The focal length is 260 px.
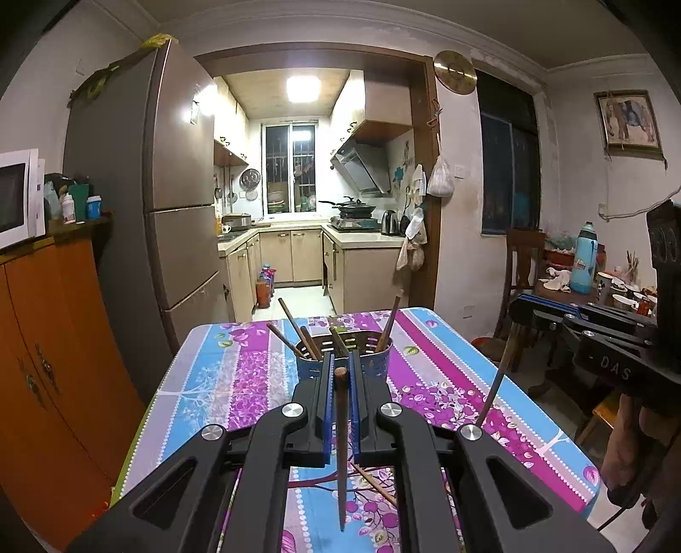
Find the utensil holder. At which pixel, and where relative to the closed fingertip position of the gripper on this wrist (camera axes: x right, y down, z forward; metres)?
(378, 362), offset (0.059, 0.074, 0.251)

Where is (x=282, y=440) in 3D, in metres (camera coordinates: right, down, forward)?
(-0.017, 0.044, 0.067)

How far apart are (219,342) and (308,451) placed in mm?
674

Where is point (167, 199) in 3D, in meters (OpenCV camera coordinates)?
(-0.608, -0.321, 0.745)

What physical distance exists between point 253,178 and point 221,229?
944 millimetres

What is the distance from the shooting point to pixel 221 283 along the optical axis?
51.93 inches

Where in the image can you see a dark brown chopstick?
(340, 443)

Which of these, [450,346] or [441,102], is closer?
[450,346]

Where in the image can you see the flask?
(583,257)

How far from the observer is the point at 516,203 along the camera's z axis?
1.701 meters

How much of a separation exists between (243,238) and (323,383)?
95.71 inches

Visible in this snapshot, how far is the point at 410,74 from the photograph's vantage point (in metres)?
1.360

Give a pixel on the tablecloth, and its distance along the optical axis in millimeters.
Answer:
(238, 374), 529 millimeters

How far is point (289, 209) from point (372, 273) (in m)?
2.174

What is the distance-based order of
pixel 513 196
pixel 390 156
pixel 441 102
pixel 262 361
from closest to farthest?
pixel 262 361 → pixel 441 102 → pixel 513 196 → pixel 390 156

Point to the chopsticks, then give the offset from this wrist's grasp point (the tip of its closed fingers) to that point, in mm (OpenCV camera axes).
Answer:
[392,317], offset (86, 9, 287)

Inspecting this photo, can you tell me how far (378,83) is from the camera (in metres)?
1.420

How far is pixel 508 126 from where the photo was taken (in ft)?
4.816

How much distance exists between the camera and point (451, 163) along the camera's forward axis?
4.627 ft

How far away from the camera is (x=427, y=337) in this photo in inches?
26.77

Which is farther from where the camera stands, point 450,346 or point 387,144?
point 387,144

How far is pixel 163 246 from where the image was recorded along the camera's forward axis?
2.437 feet
